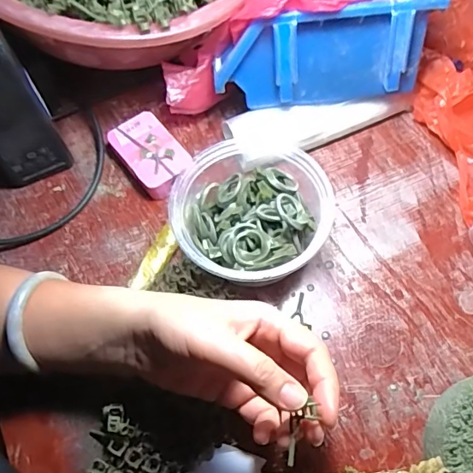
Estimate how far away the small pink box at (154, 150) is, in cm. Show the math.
Edges: (111, 129), (167, 195)
Real size: about 7.3 cm
Apparent size = sqrt((167 - 111)^2 + (195 - 129)^2) = 87 px
Focal length: about 480 px
Depth = focal length * real size / apparent size = 480 * 7.3 / 87 = 40.3 cm
